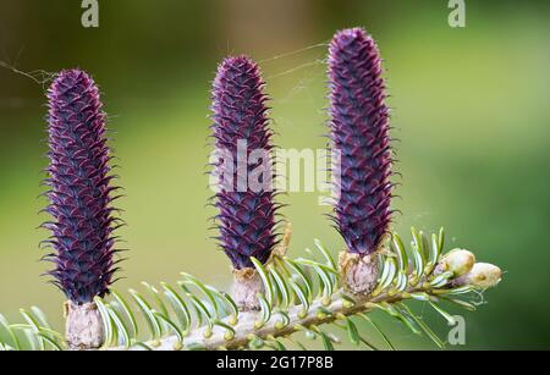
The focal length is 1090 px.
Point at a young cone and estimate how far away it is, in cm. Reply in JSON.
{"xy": [80, 204], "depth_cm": 20.9}
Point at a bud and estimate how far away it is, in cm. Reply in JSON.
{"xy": [456, 263], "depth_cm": 21.8}
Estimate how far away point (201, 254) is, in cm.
27.9
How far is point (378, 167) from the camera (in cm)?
21.3
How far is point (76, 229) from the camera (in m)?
0.210
